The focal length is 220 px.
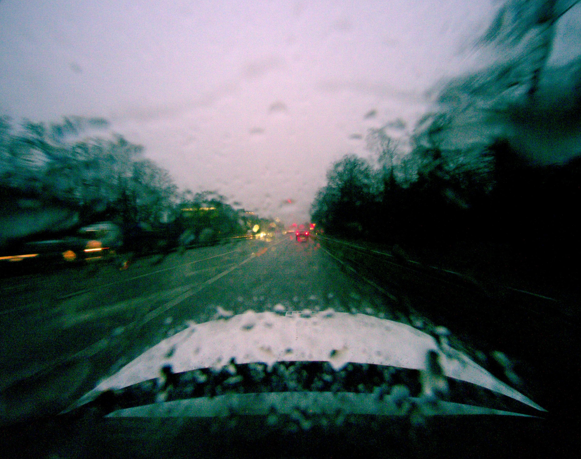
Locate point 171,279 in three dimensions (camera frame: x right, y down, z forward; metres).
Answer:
(-4.11, 1.72, 7.66)

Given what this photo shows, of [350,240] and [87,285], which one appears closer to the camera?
[87,285]

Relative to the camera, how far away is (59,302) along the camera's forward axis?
5.57 metres

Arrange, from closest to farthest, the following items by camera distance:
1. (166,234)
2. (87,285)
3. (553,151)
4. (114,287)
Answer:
(114,287)
(87,285)
(553,151)
(166,234)

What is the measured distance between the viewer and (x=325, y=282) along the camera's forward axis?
20.8ft

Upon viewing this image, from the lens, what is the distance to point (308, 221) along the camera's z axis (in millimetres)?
48244

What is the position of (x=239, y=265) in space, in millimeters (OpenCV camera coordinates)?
(-2371, 1671, 10298)

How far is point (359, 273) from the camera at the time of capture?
7.72 metres

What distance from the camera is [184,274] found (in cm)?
848

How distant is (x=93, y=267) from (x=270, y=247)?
12.5m

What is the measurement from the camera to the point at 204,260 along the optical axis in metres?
12.7

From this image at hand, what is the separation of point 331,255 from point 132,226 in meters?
29.3

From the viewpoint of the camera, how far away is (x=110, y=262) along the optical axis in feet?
51.1

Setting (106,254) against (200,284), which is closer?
(200,284)

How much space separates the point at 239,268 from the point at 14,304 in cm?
610

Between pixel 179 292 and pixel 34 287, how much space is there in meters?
6.61

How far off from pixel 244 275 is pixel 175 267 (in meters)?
4.57

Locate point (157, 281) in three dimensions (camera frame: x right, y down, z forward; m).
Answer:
(-4.43, 1.71, 7.43)

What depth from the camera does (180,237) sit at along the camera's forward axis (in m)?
39.9

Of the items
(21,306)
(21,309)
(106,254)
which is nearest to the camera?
(21,309)

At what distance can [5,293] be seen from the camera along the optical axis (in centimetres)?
715

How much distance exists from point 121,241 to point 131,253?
533 inches

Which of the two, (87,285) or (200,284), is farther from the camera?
(87,285)
